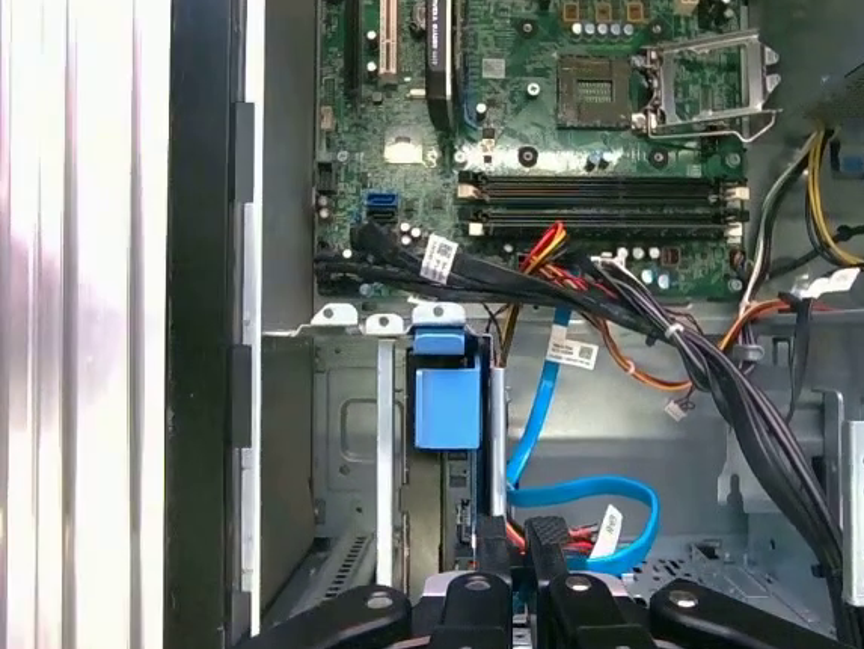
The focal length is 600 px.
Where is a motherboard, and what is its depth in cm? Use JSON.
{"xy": [490, 88], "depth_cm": 34.4}
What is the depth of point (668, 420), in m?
0.35
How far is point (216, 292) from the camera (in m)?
0.18
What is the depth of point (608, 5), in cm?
33.9
